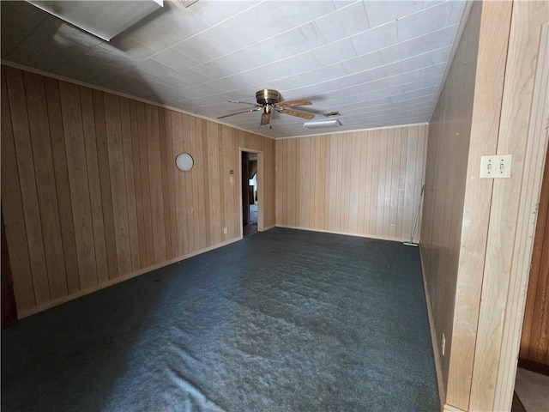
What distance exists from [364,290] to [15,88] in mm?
3918

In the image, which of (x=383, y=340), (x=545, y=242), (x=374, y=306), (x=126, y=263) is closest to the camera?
(x=545, y=242)

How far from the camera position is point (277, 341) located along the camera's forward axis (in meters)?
1.75

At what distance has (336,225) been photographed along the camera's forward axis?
16.5ft

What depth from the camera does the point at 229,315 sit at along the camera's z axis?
208 cm

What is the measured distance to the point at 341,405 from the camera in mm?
1259

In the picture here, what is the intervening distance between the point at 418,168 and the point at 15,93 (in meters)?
5.43

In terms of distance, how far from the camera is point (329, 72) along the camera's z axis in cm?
211

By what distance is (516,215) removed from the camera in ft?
3.26

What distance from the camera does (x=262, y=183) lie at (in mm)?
5289

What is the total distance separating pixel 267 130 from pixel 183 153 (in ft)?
6.17

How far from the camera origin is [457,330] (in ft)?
3.73

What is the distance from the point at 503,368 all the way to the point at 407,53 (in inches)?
84.6

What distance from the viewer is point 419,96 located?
2721mm

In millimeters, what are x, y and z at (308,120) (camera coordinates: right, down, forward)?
(593, -1493, 3875)

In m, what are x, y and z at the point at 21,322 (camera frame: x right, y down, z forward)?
(-2.29, 1.05, 2.01)

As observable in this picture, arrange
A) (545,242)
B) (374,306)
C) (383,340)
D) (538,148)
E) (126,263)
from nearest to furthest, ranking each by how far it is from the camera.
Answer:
(538,148)
(545,242)
(383,340)
(374,306)
(126,263)

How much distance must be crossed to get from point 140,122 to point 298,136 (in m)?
3.34

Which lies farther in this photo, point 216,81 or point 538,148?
point 216,81

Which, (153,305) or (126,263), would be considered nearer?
(153,305)

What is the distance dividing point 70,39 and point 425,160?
486 centimetres

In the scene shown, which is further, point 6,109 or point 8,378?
point 6,109

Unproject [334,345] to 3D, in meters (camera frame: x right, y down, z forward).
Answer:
(0.46, 1.07, 1.71)
